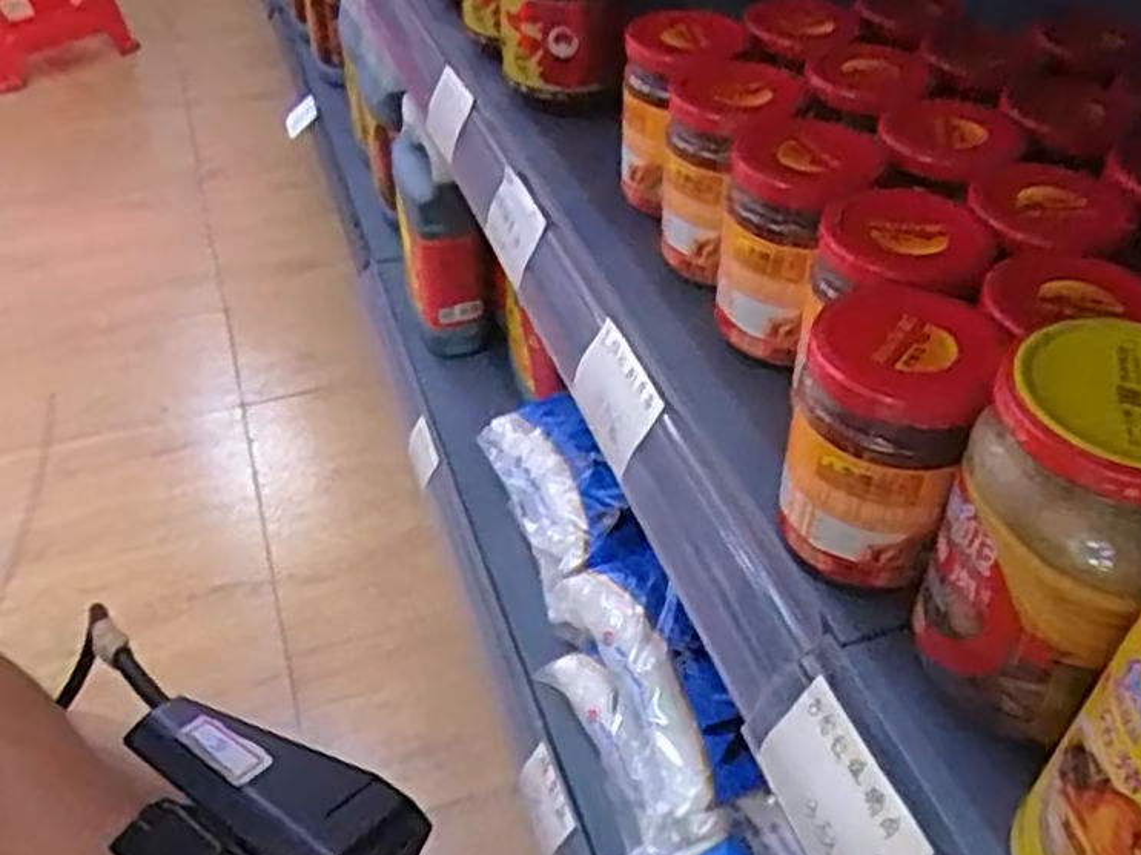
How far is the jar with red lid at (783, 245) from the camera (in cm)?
43.8
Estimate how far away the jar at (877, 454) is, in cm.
34.6
